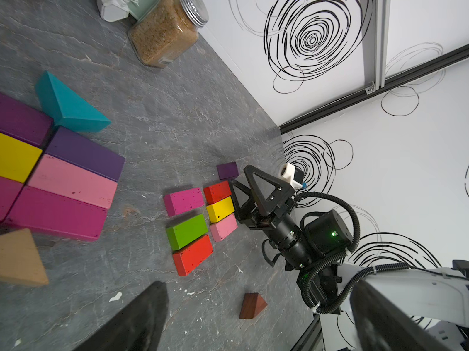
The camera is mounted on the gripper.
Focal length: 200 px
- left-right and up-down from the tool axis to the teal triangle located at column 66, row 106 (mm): left by 172, then up by 62
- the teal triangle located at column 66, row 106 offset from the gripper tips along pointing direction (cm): 12.3
